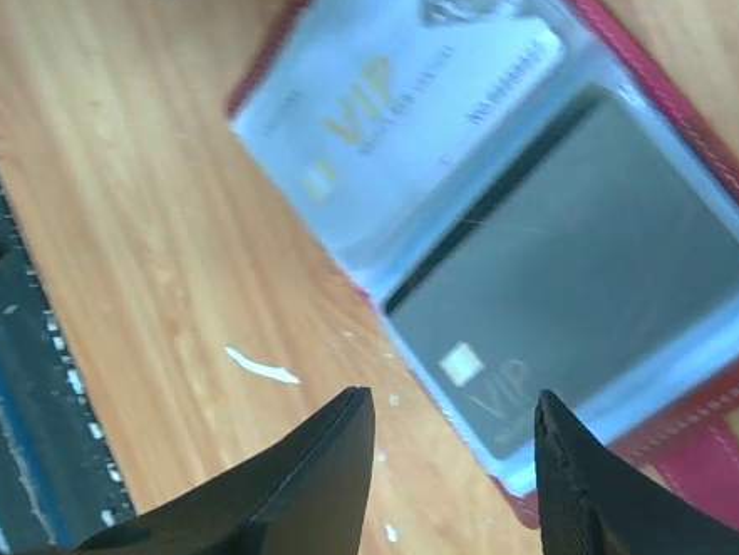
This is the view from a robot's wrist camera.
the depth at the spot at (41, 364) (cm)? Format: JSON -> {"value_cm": 34.6}
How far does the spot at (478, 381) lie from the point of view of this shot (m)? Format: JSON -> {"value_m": 0.186}
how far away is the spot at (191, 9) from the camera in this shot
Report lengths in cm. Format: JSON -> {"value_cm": 24.4}
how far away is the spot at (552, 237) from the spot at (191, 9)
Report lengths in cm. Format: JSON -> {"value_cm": 14.6}
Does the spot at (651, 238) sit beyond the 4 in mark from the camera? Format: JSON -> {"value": true}
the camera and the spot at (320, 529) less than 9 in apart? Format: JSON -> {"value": true}
